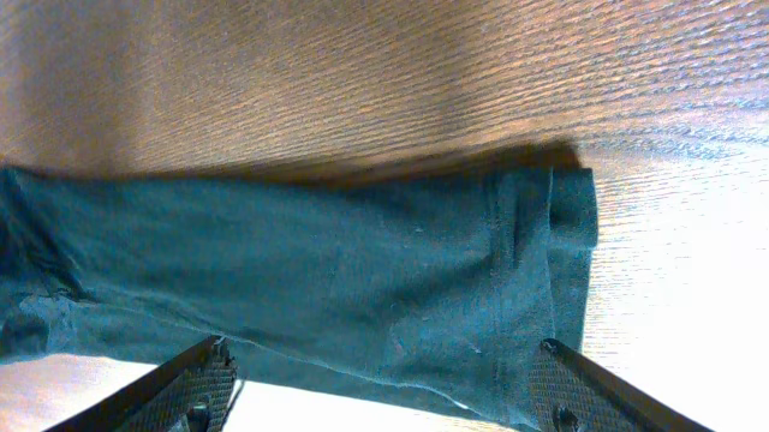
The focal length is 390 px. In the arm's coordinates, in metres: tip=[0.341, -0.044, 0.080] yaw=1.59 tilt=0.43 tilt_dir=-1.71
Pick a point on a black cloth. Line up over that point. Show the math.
Black cloth: pixel (386, 292)
Where the gripper would land: (460, 236)
Gap right in the image ≈ -0.035 m
Gap up in the image ≈ -0.037 m
Image right, in the arm's axes = (cos(yaw), sin(yaw)) = (cos(1.59), sin(1.59)) = (-0.019, 1.000)
Image up, in the arm's axes = (-sin(yaw), cos(yaw)) = (-1.000, -0.019)
Move = gap right * image right + gap up * image up = -0.035 * (-0.019, 1.000) + (-0.037) * (-1.000, -0.019) = (0.038, -0.034) m
New position = tip + move = (0.341, -0.044) + (0.038, -0.034) = (0.379, -0.078) m
Length of the move = sqrt(0.038^2 + (-0.034)^2) = 0.051 m
Lined up before moving (within 0.02 m)? 0.051 >= 0.02, so no
